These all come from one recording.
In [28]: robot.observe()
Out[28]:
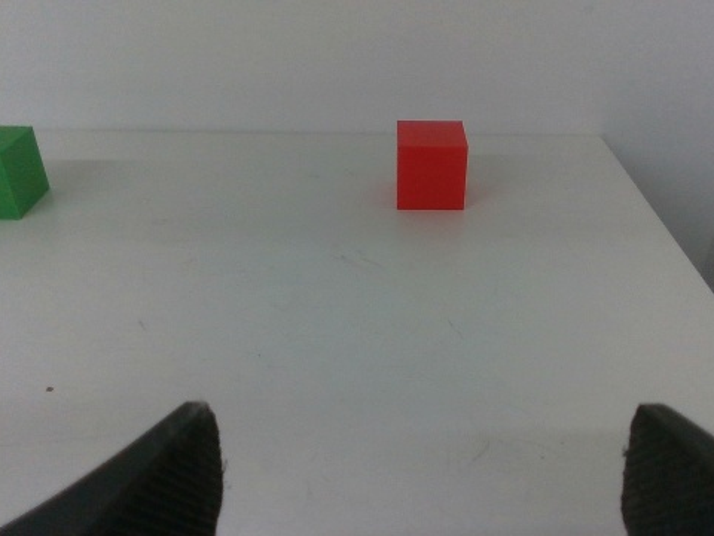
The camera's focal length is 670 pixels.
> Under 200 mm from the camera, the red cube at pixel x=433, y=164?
No.
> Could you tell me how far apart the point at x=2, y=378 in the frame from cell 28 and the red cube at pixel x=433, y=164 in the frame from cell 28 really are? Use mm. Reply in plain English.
About 294 mm, straight-line.
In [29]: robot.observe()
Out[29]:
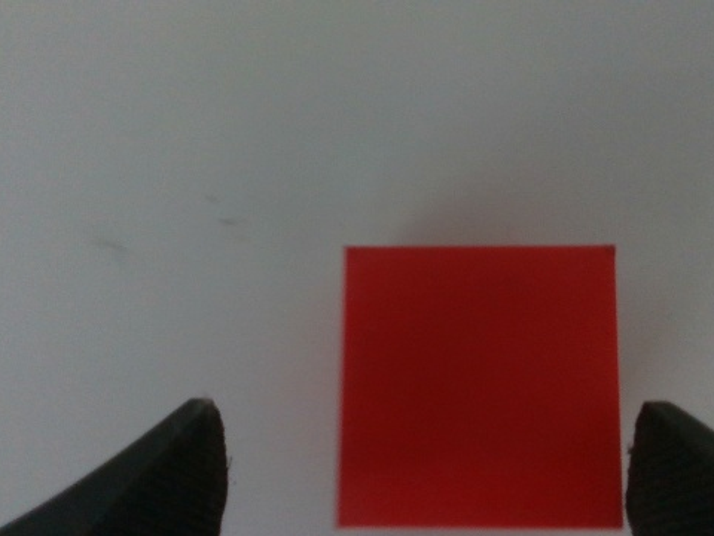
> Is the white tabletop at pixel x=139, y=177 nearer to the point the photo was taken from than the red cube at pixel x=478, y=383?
No.
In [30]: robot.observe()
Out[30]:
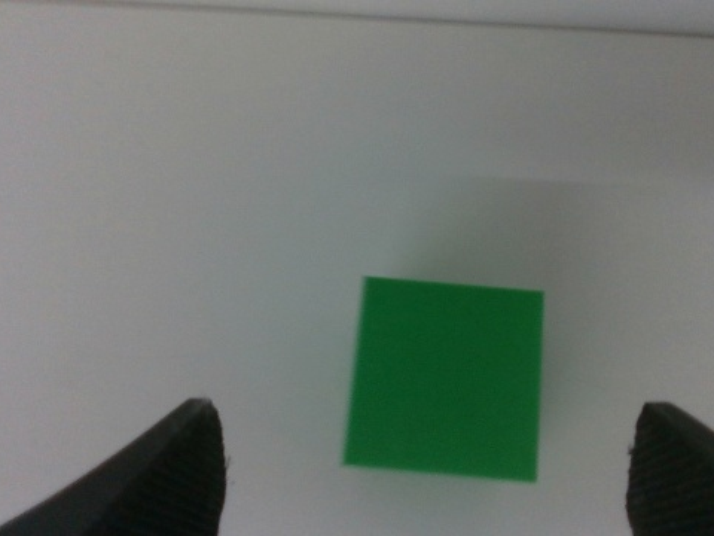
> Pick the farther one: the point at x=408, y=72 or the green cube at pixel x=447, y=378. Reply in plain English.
Farther: the point at x=408, y=72
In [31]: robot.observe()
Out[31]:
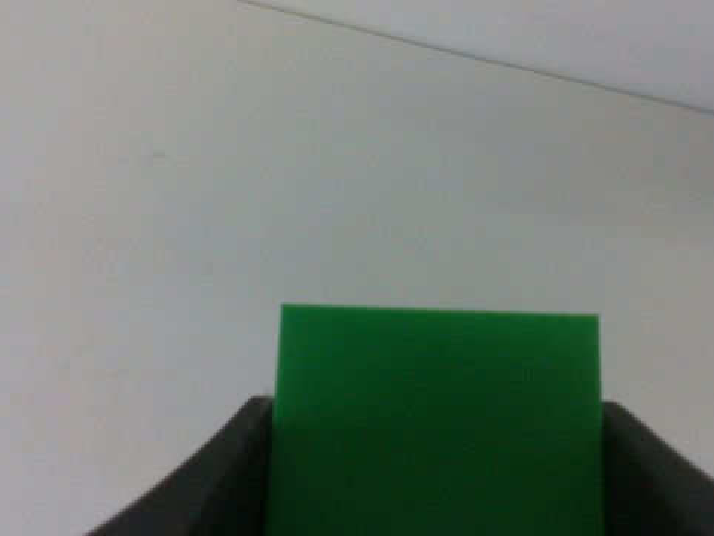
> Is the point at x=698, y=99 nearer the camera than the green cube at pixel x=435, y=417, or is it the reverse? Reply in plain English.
the green cube at pixel x=435, y=417
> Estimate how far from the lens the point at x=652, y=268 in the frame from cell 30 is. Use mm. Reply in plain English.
The camera is 232 mm from the point at x=652, y=268 in the frame from cell 30.
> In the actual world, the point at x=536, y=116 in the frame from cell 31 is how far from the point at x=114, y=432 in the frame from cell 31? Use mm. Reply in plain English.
Somewhere around 301 mm.
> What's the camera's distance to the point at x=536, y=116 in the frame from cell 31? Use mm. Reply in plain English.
Approximately 419 mm.
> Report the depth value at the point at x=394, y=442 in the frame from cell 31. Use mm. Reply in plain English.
Approximately 101 mm.
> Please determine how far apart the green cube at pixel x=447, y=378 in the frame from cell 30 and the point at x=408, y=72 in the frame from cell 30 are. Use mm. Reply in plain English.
About 131 mm.
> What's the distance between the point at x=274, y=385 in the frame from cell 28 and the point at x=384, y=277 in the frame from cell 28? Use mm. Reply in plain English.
Just about 114 mm.
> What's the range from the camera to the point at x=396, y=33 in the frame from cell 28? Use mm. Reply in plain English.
The point at x=396, y=33 in the frame from cell 28 sits about 583 mm away.
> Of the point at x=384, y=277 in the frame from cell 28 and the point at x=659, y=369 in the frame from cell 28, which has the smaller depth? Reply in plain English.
The point at x=659, y=369 in the frame from cell 28, it seems.
